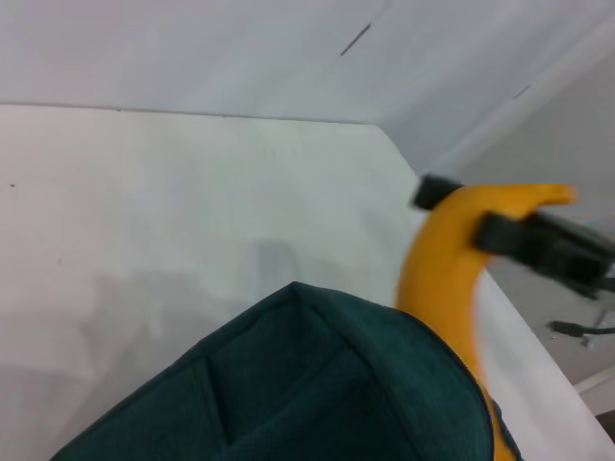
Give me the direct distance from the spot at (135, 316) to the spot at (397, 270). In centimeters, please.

36.3 cm

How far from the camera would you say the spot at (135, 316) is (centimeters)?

38.1 cm

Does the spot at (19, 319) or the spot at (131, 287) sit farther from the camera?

the spot at (131, 287)

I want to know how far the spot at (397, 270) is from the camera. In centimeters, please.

67.2 cm

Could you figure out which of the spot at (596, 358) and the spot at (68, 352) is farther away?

the spot at (596, 358)

